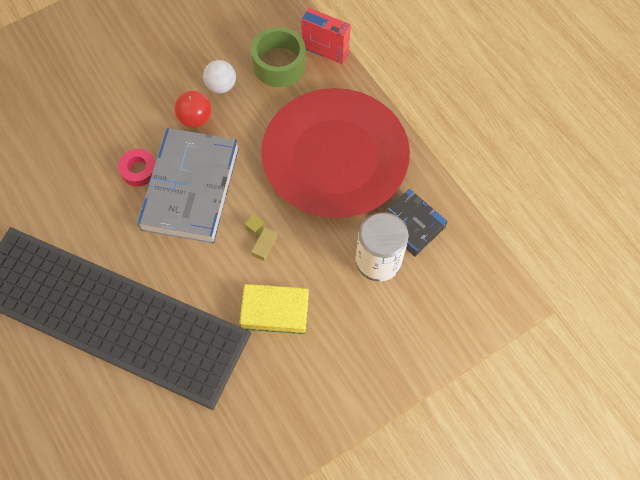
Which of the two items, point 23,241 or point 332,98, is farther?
point 332,98

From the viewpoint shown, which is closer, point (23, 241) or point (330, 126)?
point (23, 241)

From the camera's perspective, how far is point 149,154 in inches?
51.98

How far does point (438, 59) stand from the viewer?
2.210m

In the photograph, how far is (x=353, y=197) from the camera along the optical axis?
130.2 centimetres

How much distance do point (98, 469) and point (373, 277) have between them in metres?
0.498

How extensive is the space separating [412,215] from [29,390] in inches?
25.60

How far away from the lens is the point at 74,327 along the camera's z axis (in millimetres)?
1203

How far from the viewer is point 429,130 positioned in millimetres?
2119

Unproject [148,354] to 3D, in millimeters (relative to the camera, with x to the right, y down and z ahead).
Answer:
(-259, 173, 1187)

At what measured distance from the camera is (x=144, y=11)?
1.462m

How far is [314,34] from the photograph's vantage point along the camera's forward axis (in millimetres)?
1376

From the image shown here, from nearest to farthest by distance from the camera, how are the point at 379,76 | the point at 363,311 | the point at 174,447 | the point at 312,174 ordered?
the point at 174,447 < the point at 363,311 < the point at 312,174 < the point at 379,76

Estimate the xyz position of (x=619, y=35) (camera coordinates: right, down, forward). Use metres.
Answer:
(0.857, -0.585, 2.246)

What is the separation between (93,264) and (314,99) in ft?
1.530

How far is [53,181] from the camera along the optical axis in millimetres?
1320

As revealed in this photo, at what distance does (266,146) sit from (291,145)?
0.149 feet
